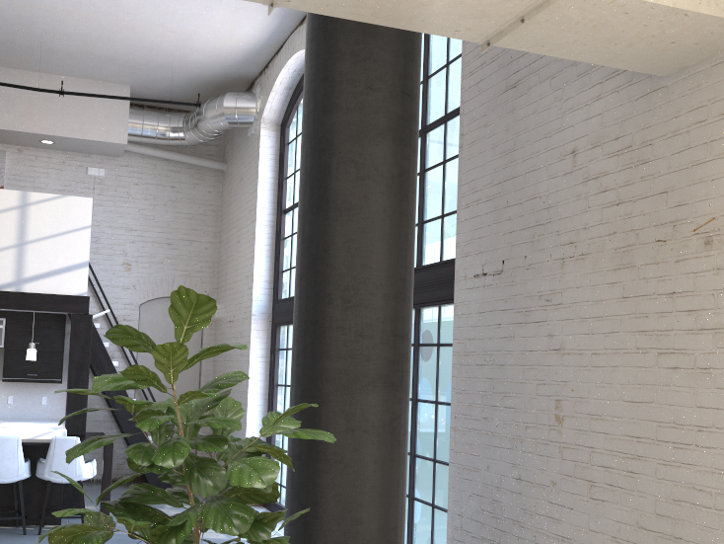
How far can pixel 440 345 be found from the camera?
6.40 m

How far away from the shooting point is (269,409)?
1058 cm

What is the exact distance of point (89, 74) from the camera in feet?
37.8

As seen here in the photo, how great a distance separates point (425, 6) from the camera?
318cm

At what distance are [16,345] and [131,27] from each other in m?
4.33

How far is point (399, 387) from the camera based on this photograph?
370 centimetres

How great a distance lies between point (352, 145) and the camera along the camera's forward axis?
3706mm

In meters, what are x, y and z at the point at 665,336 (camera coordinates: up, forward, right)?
(-0.27, 3.69, 1.27)

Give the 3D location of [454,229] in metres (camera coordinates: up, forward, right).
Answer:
(0.31, 6.36, 0.67)

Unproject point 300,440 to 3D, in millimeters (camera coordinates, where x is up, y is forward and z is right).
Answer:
(-711, 3654, -260)

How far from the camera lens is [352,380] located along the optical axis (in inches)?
142

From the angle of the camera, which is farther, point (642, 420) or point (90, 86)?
point (90, 86)

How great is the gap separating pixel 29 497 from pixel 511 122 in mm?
6386

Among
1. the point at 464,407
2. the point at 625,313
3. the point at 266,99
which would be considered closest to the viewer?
the point at 625,313

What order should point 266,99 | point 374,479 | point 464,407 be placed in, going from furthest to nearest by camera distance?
point 266,99, point 464,407, point 374,479

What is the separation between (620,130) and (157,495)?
10.4 ft

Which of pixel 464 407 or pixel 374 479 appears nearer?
pixel 374 479

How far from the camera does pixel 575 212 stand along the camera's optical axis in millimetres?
4380

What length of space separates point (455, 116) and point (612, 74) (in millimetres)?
2348

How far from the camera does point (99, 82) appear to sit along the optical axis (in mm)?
11756

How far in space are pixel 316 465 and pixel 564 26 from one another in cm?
198

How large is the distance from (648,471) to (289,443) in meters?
1.53

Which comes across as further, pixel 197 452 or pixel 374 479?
pixel 197 452
